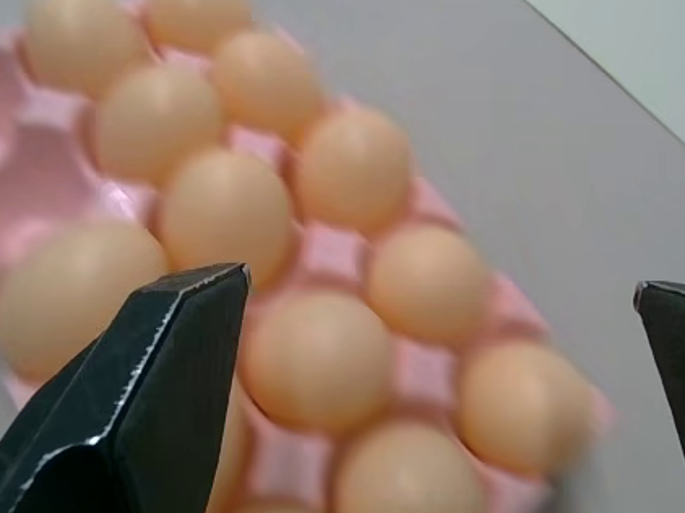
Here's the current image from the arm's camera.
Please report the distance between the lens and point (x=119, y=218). Roughly 18.5 cm.
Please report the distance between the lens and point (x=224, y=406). Roughly 9.3 cm.
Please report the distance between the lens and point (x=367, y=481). Roughly 16.1 cm.
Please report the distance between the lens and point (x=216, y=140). Roughly 21.6 cm.
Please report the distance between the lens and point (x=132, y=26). Roughly 23.8 cm.
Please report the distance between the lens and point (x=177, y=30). Roughly 24.6 cm.
